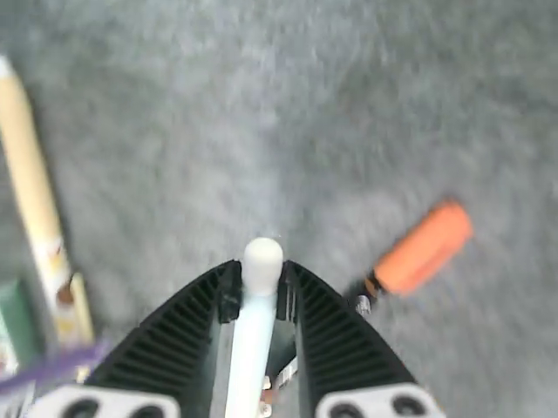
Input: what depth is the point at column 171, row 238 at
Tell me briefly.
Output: Roughly 16.2 cm from the viewpoint.
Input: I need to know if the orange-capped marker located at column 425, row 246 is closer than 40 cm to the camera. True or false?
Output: True
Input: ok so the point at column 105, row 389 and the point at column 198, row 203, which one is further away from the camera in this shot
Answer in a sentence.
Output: The farther one is the point at column 198, row 203.
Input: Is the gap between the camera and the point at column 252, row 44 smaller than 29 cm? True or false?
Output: True
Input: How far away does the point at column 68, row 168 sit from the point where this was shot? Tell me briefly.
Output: Depth: 15.3 cm.
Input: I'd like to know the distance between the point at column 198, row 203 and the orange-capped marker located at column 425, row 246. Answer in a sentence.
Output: That's roughly 9.1 cm.
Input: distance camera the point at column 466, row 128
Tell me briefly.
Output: About 14.7 cm from the camera.
